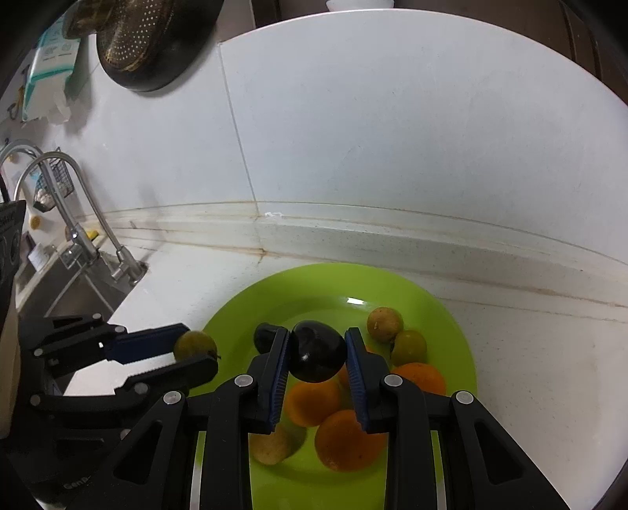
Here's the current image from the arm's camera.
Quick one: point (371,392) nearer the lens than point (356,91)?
yes

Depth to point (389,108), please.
~0.150 meters

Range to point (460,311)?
~0.193 meters

